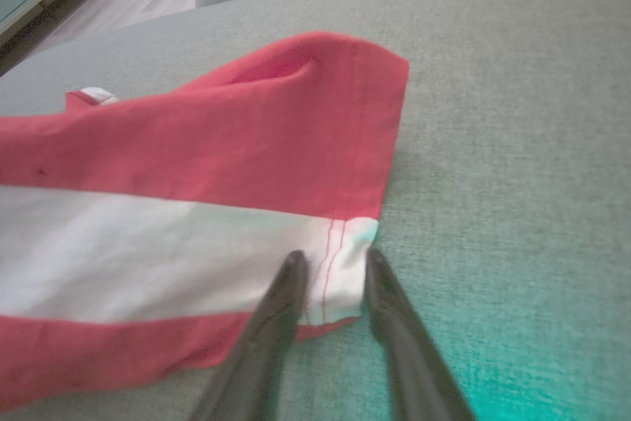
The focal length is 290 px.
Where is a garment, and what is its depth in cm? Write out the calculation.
Location: (138, 204)
Endpoints: (144, 97), (211, 365)
Span in the image = sqrt((211 - 144)**2 + (365 - 97)**2) = 276 px
Real span ~ 9.5 cm
Distance = focal length * real span / span in the image = 290 * 9.5 / 276 = 10.0 cm
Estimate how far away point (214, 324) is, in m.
0.099
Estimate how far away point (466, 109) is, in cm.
12.6
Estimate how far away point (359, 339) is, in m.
0.095
